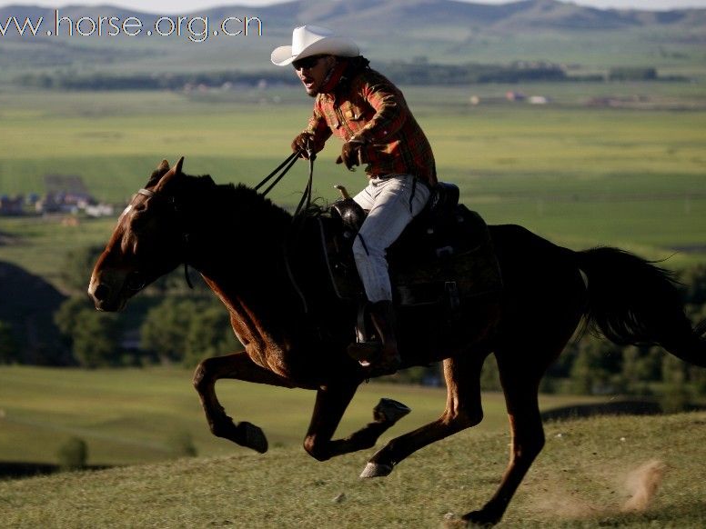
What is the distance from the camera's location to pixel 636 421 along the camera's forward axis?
1066 inches

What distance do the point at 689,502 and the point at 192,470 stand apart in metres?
7.17

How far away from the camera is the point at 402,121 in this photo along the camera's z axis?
1722cm

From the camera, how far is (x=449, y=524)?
17.5 metres

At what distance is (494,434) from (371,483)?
5558 mm

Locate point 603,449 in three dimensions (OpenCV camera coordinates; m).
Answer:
(2.36, 1.74, 23.89)

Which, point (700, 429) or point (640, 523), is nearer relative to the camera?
point (640, 523)

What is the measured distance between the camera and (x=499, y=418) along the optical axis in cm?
7959

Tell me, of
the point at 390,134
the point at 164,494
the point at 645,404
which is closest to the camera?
the point at 390,134

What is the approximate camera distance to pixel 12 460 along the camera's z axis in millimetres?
73149

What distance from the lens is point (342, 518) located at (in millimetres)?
18454

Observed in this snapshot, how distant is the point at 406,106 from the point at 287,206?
4440 millimetres

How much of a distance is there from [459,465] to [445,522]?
5.37 m

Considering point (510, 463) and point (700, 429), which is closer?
point (510, 463)

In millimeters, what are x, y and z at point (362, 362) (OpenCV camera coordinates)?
(64, 653, 16984)

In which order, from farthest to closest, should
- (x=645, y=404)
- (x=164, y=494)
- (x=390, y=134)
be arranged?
(x=645, y=404)
(x=164, y=494)
(x=390, y=134)

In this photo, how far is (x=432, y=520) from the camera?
1815 centimetres

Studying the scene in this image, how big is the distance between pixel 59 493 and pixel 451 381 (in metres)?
5.17

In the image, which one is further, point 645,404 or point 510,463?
point 645,404

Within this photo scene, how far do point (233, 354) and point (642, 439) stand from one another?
26.0ft

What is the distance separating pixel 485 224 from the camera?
750 inches

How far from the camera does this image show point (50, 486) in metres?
24.2

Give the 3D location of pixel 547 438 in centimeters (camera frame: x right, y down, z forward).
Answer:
(193, 173, 2523)
